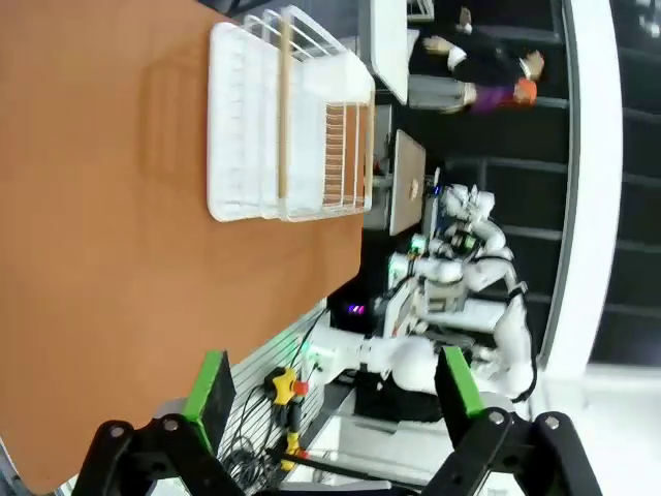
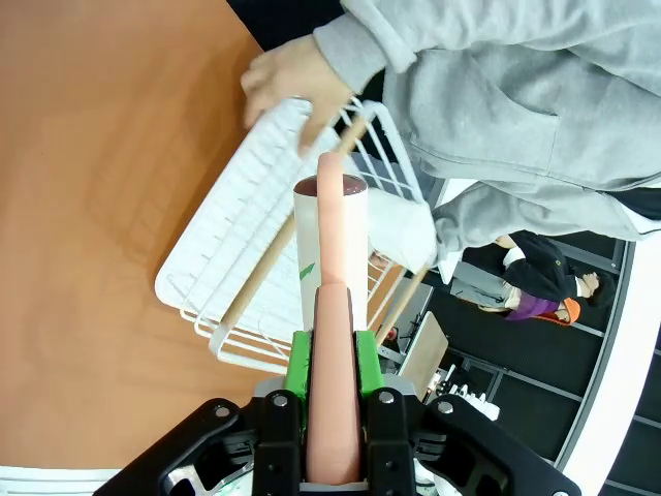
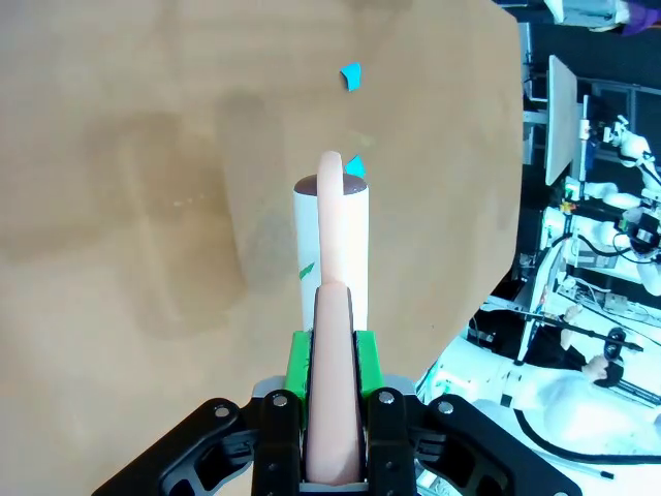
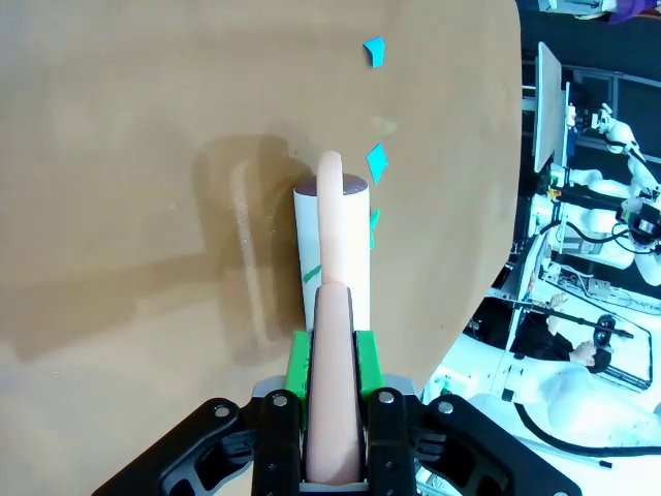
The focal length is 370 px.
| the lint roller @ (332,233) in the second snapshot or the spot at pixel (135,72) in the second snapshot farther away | spot at pixel (135,72) in the second snapshot |
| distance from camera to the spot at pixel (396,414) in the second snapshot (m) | 0.09 |
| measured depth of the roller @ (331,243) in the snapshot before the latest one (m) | 0.15 |
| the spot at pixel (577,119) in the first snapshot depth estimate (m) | 3.82 |
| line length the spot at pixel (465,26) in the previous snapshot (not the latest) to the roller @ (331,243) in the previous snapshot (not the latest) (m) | 0.47 |
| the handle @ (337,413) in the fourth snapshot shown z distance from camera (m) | 0.10 |
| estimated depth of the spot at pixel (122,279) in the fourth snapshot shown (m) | 0.14 |
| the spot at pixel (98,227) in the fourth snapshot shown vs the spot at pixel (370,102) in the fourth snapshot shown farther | spot at pixel (370,102) in the fourth snapshot shown |
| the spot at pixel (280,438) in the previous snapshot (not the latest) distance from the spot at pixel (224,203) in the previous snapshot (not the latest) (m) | 0.18 |
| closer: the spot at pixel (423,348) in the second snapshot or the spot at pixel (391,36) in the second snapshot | spot at pixel (391,36) in the second snapshot |
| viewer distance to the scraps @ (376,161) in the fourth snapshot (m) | 0.28 |
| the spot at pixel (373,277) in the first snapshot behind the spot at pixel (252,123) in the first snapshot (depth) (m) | 1.64 |
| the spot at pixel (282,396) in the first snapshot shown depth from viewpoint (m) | 0.93 |
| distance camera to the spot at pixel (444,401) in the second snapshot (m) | 0.10 |
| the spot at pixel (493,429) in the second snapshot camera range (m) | 0.09 |
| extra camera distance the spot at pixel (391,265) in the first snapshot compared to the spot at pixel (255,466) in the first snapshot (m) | 1.34 |
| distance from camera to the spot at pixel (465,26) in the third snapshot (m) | 0.44 |
